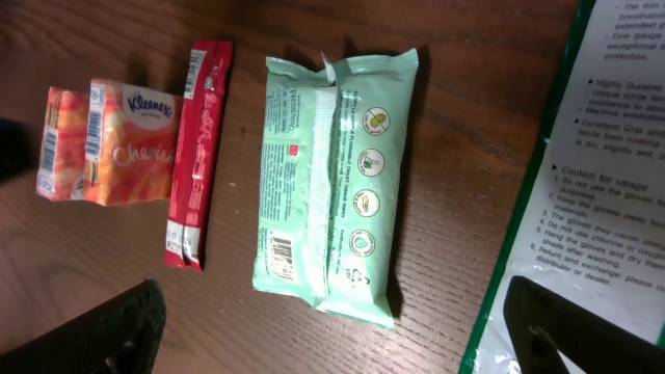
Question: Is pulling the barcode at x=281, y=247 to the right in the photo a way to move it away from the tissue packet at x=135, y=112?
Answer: yes

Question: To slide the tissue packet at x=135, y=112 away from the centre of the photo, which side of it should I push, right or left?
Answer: right

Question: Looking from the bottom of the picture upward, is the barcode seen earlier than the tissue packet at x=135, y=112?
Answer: yes

